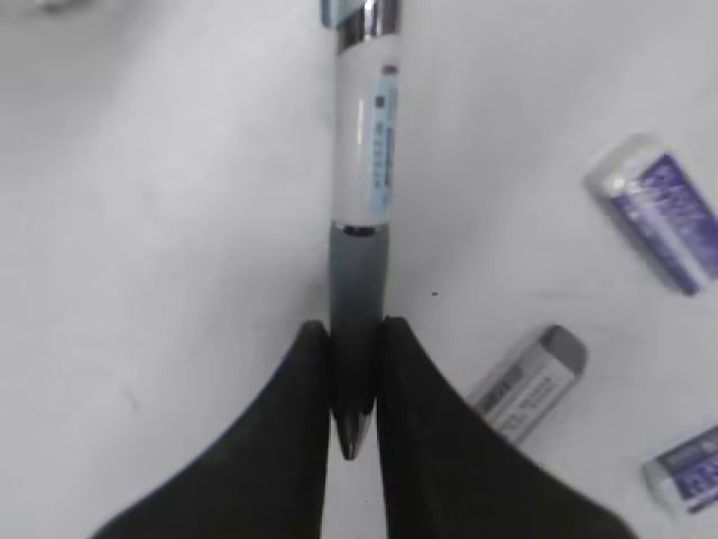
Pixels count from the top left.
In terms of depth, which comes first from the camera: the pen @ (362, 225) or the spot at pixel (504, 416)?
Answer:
pen @ (362, 225)
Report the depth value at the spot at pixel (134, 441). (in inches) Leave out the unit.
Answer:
6.9
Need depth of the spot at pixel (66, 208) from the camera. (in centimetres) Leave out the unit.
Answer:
15.1
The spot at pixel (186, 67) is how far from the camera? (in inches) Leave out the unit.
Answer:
5.5
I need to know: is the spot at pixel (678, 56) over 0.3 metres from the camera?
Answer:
No
